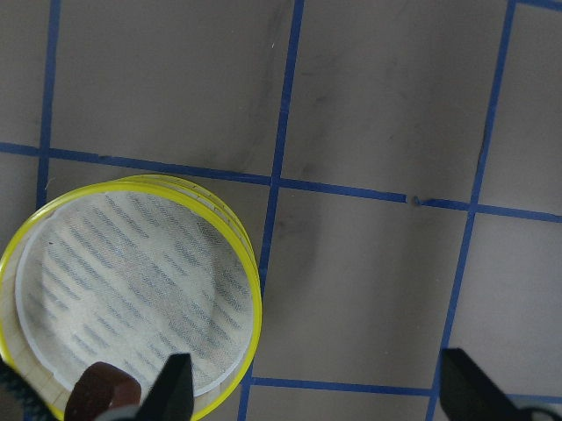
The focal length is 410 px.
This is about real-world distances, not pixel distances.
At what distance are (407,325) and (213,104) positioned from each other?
34.9cm

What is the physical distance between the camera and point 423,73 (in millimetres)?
456

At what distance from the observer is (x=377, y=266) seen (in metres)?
0.484

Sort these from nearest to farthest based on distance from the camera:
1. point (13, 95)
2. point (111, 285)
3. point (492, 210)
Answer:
point (111, 285) → point (13, 95) → point (492, 210)

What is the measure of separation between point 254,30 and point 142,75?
5.01 inches

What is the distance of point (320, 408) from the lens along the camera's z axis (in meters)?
0.502

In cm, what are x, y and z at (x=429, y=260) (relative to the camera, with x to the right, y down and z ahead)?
(17.3, 6.3, 49.0)

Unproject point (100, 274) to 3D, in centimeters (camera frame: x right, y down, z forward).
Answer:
(-16.8, 6.1, 36.6)

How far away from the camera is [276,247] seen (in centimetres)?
46.8

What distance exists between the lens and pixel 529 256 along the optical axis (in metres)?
0.503

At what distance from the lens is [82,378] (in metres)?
0.251

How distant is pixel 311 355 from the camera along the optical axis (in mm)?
491

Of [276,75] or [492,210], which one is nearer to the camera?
[276,75]

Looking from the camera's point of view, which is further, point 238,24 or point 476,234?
point 476,234

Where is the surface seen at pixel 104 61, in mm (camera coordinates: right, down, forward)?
(-188, -152, 420)

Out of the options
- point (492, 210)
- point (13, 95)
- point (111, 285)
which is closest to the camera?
point (111, 285)

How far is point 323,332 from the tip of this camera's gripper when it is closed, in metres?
0.343

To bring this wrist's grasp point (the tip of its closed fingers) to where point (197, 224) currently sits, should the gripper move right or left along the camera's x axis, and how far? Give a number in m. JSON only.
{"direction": "left", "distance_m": 0.091}

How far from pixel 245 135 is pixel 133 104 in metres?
0.122

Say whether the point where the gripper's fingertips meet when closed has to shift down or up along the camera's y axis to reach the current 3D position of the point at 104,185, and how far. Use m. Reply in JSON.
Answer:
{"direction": "up", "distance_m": 0.078}

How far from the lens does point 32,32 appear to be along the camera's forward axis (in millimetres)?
408

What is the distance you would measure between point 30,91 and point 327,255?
36.4 cm

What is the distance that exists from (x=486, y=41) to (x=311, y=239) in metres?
0.300

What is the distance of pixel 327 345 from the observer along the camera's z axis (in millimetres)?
491

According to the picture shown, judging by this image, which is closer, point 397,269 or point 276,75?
point 276,75

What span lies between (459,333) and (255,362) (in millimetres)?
256

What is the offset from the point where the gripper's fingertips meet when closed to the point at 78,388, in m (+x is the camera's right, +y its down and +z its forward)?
(-0.139, 0.052, 0.091)
